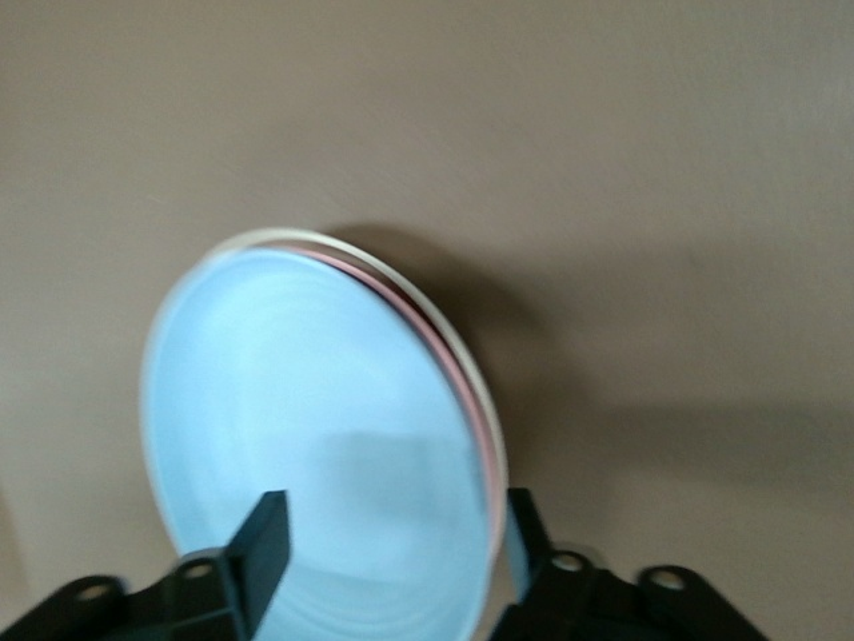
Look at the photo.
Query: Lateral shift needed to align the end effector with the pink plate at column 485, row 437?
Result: Right by 3 centimetres.
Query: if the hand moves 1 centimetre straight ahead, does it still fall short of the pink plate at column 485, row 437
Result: Yes.
